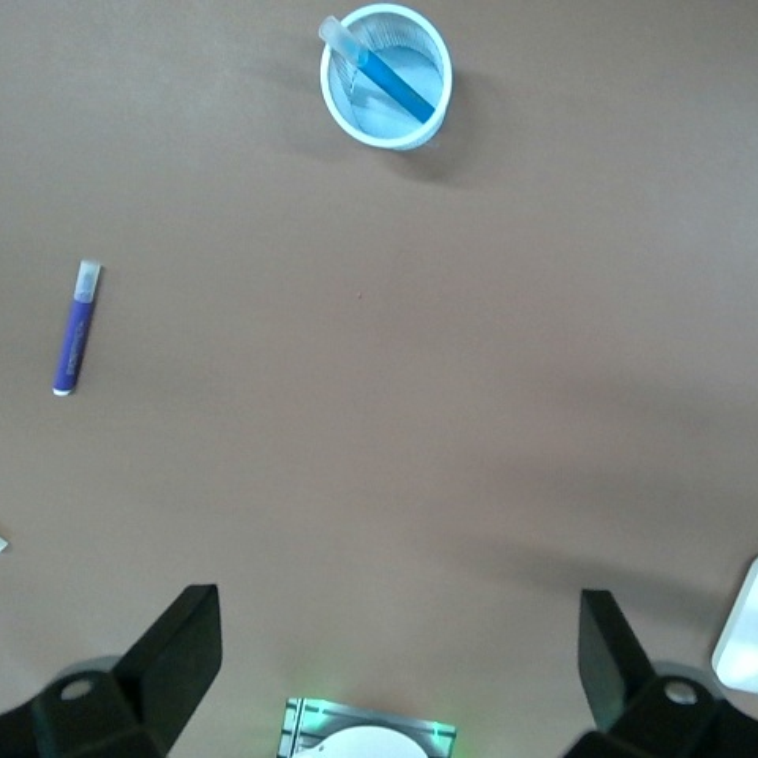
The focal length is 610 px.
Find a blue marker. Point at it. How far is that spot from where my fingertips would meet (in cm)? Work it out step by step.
Where the fingertips would meet: pixel (405, 603), depth ≈ 16.4 cm
Blue marker: pixel (79, 322), depth ≈ 54.9 cm
Forward = object depth - fingertip depth = 54.9 - 16.4 = 38.5 cm
Right of the fingertips ≈ -32.1 cm
Down from the fingertips ≈ -11.3 cm
Distance = √(forward² + right² + down²) = √(38.5² + (-32.1)² + (-11.3)²) = 51.4 cm
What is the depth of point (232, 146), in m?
0.52
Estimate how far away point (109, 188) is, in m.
0.53
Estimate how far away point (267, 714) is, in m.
0.69
